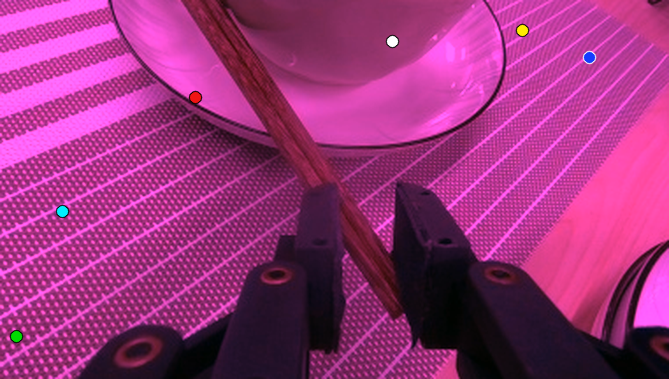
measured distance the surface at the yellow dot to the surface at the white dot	7.0 inches
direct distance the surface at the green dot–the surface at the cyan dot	1.6 inches
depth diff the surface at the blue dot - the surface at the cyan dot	5.3 inches
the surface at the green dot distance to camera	4.3 inches
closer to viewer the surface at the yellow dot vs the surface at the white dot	the surface at the white dot
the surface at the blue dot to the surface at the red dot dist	10.4 inches
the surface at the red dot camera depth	5.8 inches
